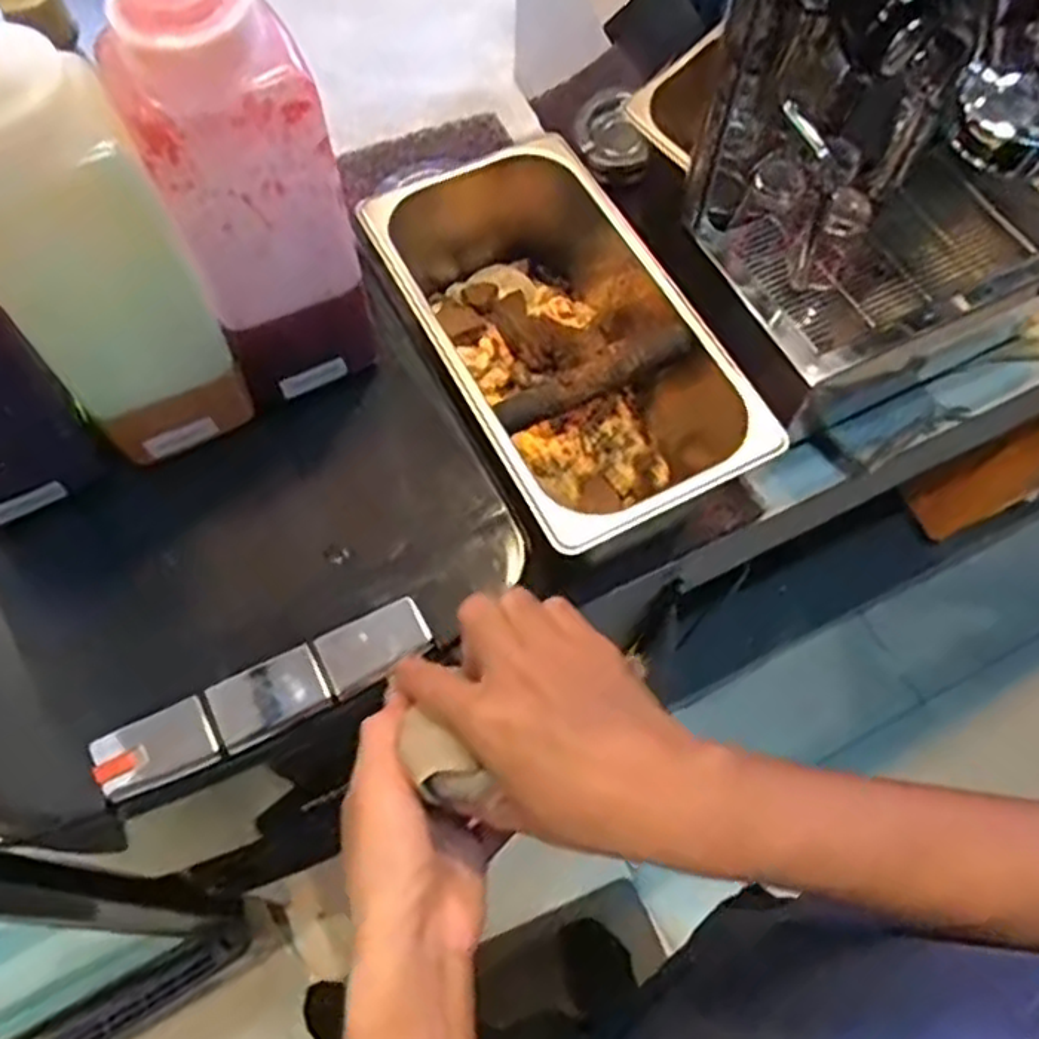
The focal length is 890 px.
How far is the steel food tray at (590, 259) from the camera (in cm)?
67.4
